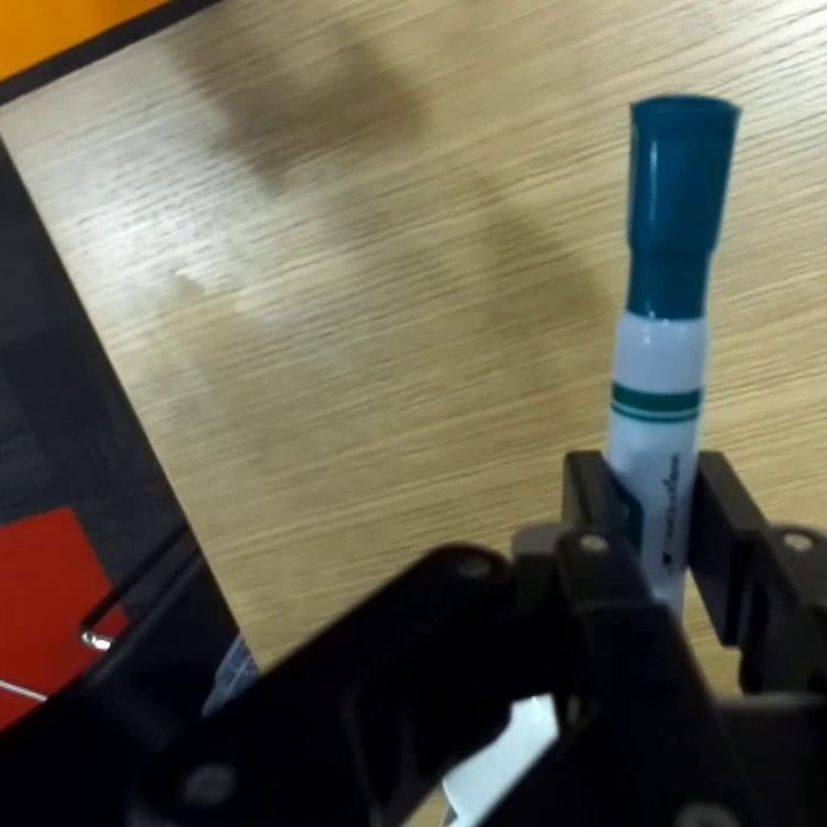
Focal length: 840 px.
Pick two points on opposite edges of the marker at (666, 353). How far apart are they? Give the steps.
Actual size ≈ 1.7 cm
Edges: (615, 347), (705, 358)
Apparent size = √((705 − 615)² + (358 − 347)²) = 91 px
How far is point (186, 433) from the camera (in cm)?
45.6
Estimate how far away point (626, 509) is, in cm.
16.1
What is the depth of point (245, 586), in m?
0.482
